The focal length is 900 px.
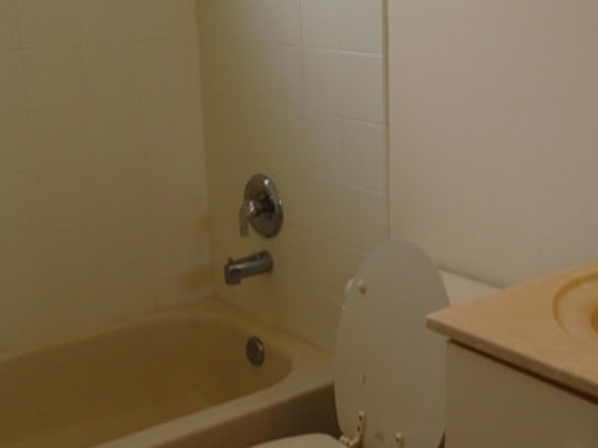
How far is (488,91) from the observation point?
174 centimetres

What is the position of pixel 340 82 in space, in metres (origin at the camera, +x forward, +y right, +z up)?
(2.12, 0.10, 0.33)

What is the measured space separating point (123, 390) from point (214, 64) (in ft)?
3.18

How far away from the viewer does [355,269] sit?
86.2 inches

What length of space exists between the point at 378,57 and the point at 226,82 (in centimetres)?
68

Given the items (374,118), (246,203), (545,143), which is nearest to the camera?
(545,143)

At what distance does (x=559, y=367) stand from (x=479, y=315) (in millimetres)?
175

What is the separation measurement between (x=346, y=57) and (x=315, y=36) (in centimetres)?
12

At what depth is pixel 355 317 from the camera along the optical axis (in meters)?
1.83

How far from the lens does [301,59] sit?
2.22 meters

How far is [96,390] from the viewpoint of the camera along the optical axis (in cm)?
258

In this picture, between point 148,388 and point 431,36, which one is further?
point 148,388

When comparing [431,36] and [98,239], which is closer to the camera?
[431,36]

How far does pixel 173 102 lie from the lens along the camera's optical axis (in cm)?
263

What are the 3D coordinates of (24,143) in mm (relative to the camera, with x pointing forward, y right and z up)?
(2401, -710, 208)

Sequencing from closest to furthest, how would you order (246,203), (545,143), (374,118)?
(545,143)
(374,118)
(246,203)

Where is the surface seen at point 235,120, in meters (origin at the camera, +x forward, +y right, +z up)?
(2.55, -0.17, 0.29)

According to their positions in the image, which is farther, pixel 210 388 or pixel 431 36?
pixel 210 388

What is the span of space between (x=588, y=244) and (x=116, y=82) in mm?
1437

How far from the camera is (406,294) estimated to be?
1682mm

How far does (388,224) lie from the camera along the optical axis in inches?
81.1

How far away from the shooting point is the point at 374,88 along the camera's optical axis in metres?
2.02

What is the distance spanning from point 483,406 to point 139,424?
165 cm
